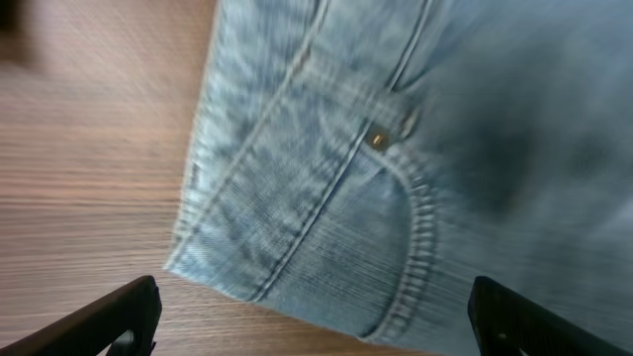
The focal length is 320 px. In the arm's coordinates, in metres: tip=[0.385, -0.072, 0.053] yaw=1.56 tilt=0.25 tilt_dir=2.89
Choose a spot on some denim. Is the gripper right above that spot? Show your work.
Denim: at (343, 228)
Going straight down, the gripper lands at: (307, 222)
Offset right in the image ≈ 0.018 m
Offset up in the image ≈ -0.004 m
Image right, in the arm's axes = (cos(yaw), sin(yaw)) = (cos(1.56), sin(1.56)) = (0.011, 1.000)
Image up, in the arm's axes = (-sin(yaw), cos(yaw)) = (-1.000, 0.011)
Move = offset right × image right + offset up × image up = 0.018 × (0.011, 1.000) + (-0.004) × (-1.000, 0.011) = (0.004, 0.018) m
Target = tip + move = (0.385, -0.072) + (0.004, 0.018) = (0.389, -0.054) m
Distance to move = √(0.004² + 0.018²) = 0.018 m
Lined up (within 0.02 m)? 0.018 < 0.02, so yes
